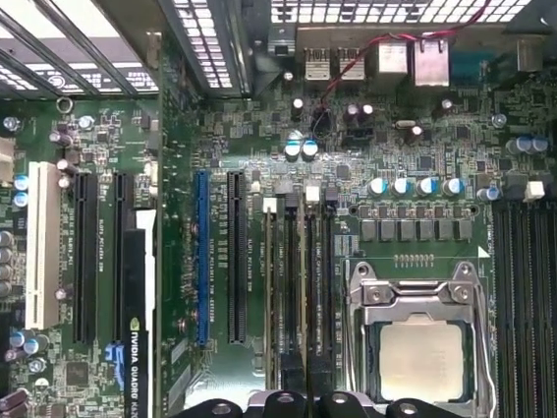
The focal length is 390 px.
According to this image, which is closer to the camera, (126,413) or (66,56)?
(126,413)

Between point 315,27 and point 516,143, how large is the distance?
4.84 inches

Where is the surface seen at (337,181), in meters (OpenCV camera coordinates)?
(0.032, -0.015, 0.213)

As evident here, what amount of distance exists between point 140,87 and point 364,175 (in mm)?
128

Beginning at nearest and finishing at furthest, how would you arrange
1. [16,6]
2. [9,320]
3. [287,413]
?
[287,413], [16,6], [9,320]

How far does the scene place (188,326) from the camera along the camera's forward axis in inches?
6.90

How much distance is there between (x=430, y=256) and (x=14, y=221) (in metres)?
0.226

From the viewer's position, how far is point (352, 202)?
8.34 inches

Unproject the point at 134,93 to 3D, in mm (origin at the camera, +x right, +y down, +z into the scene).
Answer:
(-78, -62, 212)

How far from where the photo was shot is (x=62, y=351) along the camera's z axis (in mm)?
206

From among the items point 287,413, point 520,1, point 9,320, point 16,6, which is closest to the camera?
point 287,413

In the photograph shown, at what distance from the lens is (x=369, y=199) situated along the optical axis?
0.696ft

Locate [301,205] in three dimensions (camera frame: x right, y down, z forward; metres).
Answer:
(0.012, -0.002, 0.205)

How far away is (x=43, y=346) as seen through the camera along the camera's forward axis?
20.4cm

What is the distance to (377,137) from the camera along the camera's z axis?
21.5cm

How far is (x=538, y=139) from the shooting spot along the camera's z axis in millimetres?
207

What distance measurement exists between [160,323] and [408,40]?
169 millimetres

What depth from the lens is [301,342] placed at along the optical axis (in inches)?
7.93

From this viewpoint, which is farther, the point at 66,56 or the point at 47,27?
the point at 66,56

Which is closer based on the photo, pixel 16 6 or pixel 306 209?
pixel 16 6

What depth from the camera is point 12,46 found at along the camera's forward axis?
163mm

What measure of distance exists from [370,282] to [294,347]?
0.053m
